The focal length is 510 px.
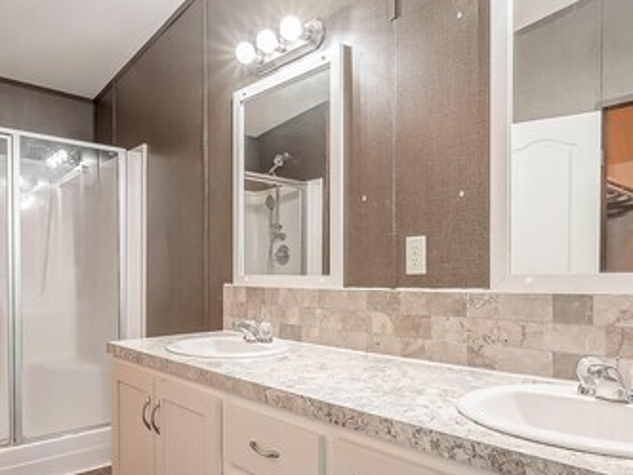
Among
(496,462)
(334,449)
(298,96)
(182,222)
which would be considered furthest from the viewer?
(182,222)

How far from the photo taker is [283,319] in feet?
6.46

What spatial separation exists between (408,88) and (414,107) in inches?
2.7

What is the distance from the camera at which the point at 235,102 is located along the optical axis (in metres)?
2.30

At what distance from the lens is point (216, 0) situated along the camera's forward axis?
8.27 feet

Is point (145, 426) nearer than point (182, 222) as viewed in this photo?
Yes

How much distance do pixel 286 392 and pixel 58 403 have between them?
2330mm

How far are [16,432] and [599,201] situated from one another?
2.89 meters

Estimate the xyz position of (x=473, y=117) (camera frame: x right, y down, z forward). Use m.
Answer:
(0.43, -0.32, 1.43)

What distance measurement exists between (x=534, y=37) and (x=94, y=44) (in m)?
2.68

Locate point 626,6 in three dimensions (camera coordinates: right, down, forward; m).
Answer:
(0.69, -0.51, 1.18)

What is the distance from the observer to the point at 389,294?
1572 mm

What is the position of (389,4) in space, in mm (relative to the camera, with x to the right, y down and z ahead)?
(233, -733, 1677)

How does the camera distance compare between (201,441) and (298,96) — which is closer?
(201,441)

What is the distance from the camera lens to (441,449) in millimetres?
830

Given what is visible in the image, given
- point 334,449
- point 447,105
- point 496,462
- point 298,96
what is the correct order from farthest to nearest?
point 298,96 → point 447,105 → point 334,449 → point 496,462

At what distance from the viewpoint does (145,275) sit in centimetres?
314

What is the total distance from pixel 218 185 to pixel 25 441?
5.62 ft

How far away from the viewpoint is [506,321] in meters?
1.28

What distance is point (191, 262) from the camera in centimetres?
264

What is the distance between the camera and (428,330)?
146cm

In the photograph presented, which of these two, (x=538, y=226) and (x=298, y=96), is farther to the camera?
(x=298, y=96)

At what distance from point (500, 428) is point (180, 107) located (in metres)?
2.43
